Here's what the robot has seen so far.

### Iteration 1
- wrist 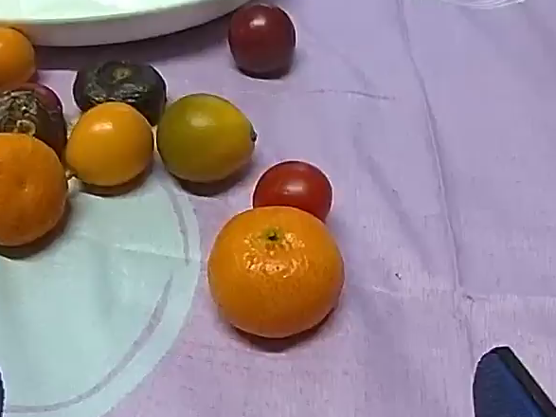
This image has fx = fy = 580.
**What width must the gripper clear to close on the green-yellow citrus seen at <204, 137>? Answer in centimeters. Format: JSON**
{"value_cm": 4.2}


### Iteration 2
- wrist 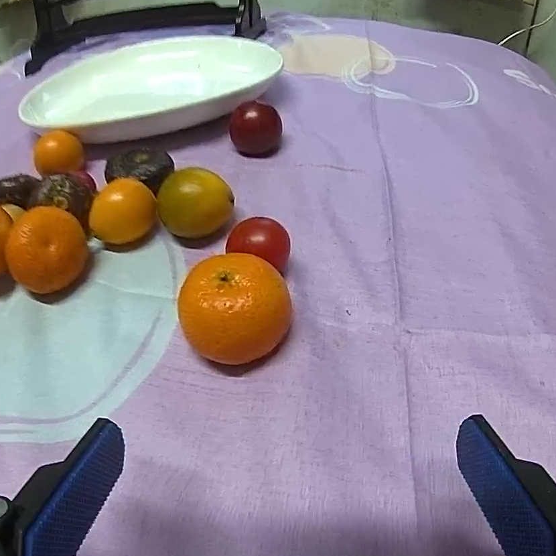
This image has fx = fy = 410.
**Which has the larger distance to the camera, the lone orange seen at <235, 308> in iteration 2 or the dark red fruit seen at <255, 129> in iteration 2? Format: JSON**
{"value": "dark red fruit"}

